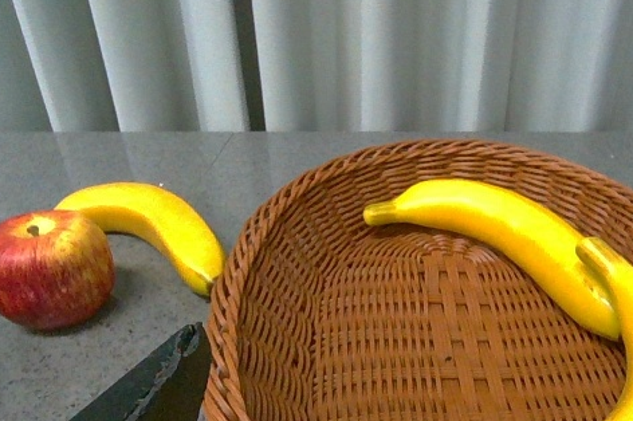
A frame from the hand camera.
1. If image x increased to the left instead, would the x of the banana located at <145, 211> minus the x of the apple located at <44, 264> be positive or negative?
negative
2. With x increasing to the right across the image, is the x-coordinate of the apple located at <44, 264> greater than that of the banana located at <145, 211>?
no
